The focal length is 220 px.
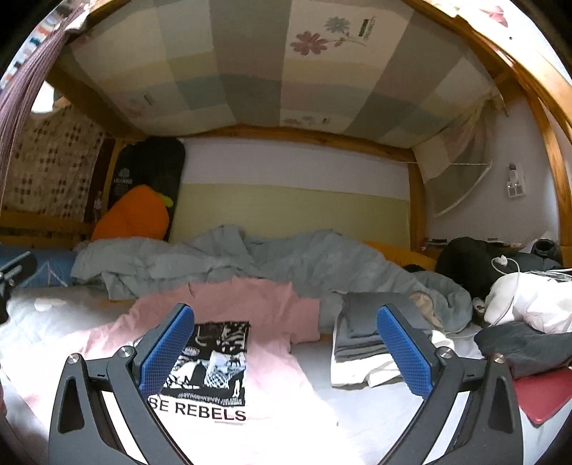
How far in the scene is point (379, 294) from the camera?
1.333 feet

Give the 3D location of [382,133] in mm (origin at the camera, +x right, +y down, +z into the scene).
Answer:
(516, -582, 1003)

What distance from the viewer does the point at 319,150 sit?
122.1cm

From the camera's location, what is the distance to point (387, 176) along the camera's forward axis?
4.123 feet

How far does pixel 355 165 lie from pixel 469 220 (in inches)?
29.20

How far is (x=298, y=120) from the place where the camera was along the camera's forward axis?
3.231 ft

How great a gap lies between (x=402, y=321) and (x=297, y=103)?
95.8 centimetres

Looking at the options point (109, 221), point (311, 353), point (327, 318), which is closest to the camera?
point (311, 353)

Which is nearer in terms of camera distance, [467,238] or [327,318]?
[327,318]

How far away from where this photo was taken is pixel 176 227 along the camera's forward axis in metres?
1.131

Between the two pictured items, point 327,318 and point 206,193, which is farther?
point 206,193

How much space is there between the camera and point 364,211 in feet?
4.055

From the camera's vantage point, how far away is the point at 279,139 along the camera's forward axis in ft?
3.877

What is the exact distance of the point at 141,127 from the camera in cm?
91.1

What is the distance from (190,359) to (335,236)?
32.06 inches

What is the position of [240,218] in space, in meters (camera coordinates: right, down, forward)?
(-0.247, -0.121, 1.161)

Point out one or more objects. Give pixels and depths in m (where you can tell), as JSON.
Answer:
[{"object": "rumpled grey duvet", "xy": [250, 260]}, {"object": "orange plush", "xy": [132, 214], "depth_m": 0.923}]

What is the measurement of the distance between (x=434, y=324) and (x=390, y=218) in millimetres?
916
